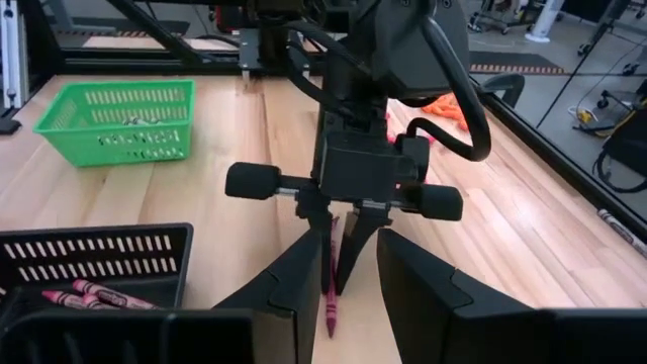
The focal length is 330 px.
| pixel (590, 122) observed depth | 91.4 inches. |
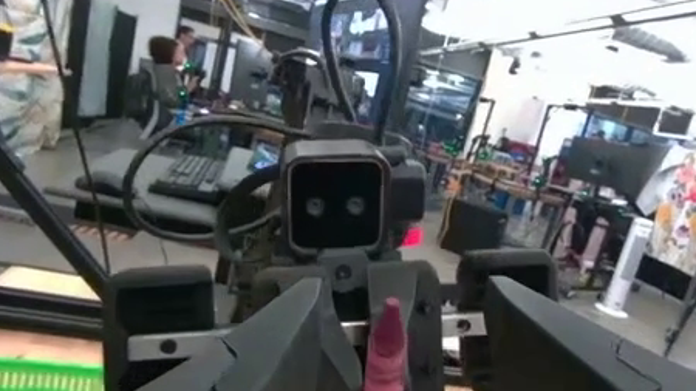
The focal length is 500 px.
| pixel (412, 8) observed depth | 40.2 inches. |
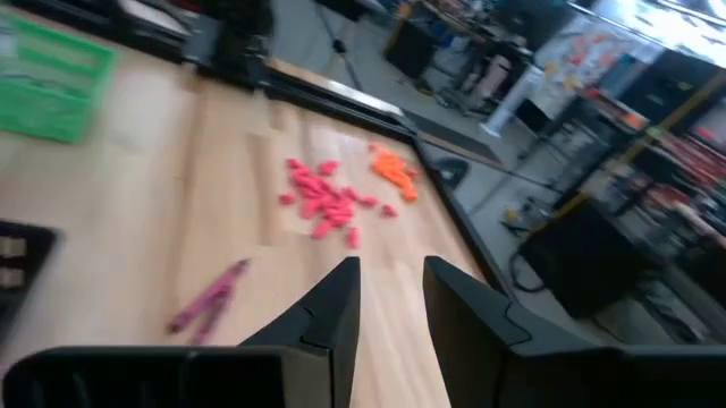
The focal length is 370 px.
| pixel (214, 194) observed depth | 15.0 inches. |
